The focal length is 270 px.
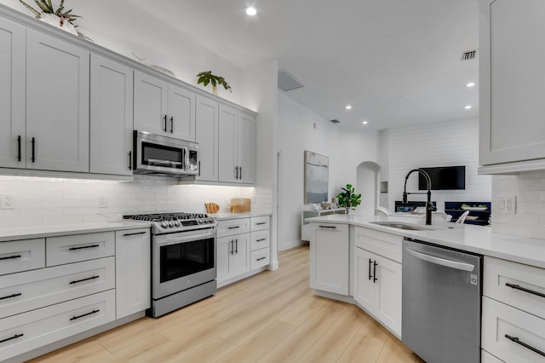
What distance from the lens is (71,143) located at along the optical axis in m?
2.30

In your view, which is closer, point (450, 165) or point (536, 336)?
point (536, 336)

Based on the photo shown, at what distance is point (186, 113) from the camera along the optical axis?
3338mm

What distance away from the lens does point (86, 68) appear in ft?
7.88

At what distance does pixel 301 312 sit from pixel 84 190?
246 cm

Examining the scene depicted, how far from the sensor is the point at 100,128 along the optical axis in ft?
8.22

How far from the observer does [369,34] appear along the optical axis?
356 cm

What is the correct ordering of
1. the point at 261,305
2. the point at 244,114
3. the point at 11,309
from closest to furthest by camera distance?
1. the point at 11,309
2. the point at 261,305
3. the point at 244,114

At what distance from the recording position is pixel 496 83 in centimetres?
166

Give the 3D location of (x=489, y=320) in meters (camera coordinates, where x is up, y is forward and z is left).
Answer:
(-0.74, 1.43, -1.15)

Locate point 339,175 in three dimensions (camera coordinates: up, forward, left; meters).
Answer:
(0.18, 8.62, -2.13)

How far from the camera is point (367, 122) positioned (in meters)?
7.89

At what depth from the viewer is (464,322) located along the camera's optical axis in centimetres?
155

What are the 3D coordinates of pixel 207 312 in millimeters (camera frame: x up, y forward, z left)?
(-1318, 2729, 657)

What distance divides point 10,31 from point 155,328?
8.46 ft

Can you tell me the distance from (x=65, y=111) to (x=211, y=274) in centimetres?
215

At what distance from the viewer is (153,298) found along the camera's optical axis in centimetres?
258

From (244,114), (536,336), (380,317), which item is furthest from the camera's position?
(244,114)

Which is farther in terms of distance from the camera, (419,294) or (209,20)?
(209,20)

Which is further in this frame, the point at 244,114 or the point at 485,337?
the point at 244,114

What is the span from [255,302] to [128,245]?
1456 mm

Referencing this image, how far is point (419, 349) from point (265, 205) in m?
2.76

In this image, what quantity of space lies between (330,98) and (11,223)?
5553 millimetres
